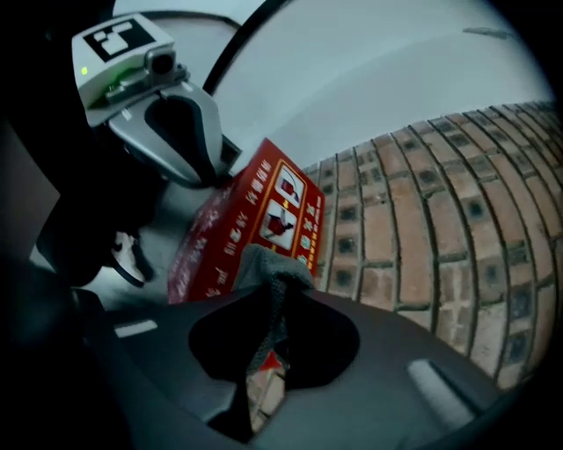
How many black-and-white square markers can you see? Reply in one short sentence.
I can see one black-and-white square marker.

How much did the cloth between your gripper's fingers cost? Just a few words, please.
Can't tell from the photo.

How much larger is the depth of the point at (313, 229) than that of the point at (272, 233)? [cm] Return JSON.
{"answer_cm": 6.5}

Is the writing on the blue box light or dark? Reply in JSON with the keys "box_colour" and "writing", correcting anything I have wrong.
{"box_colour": "red, not blue", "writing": "light"}

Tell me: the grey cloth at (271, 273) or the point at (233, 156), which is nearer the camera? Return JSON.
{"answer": "grey cloth at (271, 273)"}

